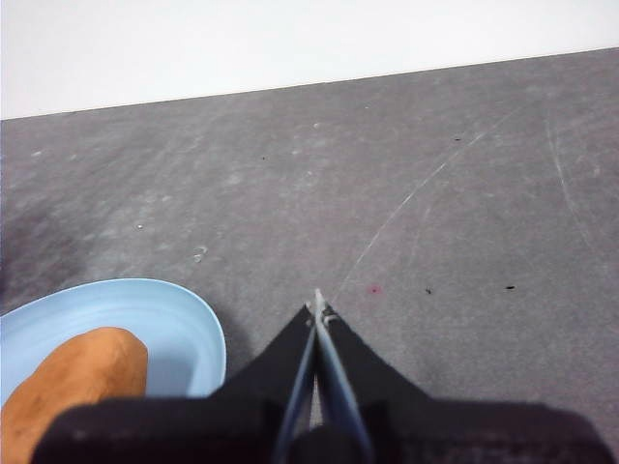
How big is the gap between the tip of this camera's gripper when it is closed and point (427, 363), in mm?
147

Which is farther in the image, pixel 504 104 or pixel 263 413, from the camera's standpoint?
pixel 504 104

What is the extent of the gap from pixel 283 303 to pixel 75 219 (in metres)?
0.28

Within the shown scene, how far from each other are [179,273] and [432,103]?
0.41 m

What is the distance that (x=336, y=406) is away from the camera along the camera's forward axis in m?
0.09

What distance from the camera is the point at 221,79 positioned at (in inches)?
30.31

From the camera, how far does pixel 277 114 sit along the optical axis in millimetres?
649

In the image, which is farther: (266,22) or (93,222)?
(266,22)

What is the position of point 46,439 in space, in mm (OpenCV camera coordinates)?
(-32, 25, 52)

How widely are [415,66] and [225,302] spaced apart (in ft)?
1.85

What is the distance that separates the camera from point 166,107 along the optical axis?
0.75m

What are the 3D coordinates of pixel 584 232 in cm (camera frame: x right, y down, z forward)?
(20.0, 0.1, 32.9)

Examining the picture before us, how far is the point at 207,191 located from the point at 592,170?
0.38 metres

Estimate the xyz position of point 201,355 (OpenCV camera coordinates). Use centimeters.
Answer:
(-7.3, 7.9, 27.7)

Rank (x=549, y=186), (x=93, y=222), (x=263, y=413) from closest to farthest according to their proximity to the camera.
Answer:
(x=263, y=413), (x=549, y=186), (x=93, y=222)

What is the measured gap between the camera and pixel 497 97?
579 millimetres

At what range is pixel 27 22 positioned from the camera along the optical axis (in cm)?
73.8

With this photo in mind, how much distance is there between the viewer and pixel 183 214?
43.9cm

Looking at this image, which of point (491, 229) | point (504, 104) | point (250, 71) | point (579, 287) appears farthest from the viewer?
point (250, 71)

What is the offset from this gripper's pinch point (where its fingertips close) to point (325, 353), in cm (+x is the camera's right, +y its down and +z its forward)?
(0.2, 0.3, -3.1)

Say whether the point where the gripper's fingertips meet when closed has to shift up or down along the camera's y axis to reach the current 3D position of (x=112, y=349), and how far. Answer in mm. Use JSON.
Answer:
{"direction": "down", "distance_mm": 34}

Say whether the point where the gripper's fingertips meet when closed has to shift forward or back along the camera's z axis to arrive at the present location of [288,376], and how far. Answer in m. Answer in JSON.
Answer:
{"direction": "back", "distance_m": 0.048}

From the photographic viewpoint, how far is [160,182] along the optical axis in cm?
50.7

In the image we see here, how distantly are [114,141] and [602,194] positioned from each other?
2.005ft

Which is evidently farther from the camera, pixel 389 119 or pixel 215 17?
pixel 215 17

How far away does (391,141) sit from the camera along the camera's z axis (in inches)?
20.19

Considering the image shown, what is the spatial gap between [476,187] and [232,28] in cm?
51.8
